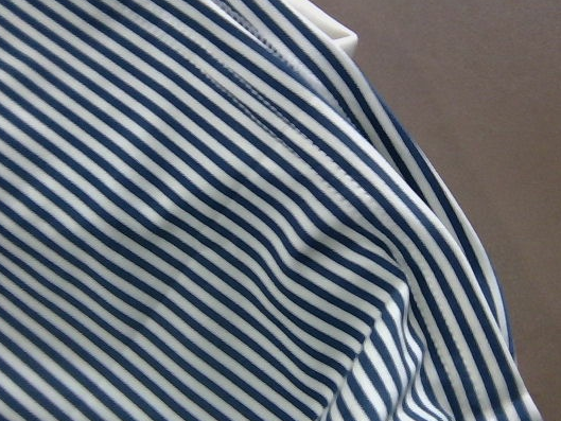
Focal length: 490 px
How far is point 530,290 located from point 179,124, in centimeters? 14.1 centimeters.
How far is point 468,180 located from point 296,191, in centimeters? 6.2 centimeters.
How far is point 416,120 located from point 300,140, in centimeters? 4.3 centimeters.
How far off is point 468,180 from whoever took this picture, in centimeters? 17.5 centimeters.
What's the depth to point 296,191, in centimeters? 17.4 centimeters.
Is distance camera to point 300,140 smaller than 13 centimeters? No.
